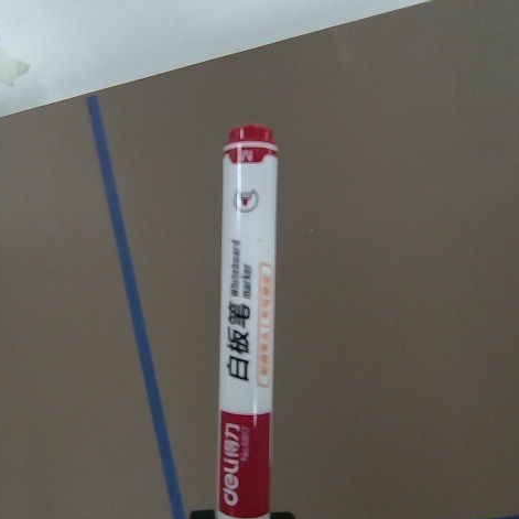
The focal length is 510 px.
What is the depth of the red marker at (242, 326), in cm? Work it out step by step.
Physical span ~ 1.3 cm
Edges: (221, 326), (274, 327)
Span in pixels = sqrt((274 - 221)**2 + (327 - 326)**2) = 53 px
Depth = focal length * physical span / span in pixels = 510 * 1.3 / 53 = 12.5 cm
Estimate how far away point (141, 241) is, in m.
0.419
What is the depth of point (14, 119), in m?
0.441
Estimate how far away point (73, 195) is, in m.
0.430
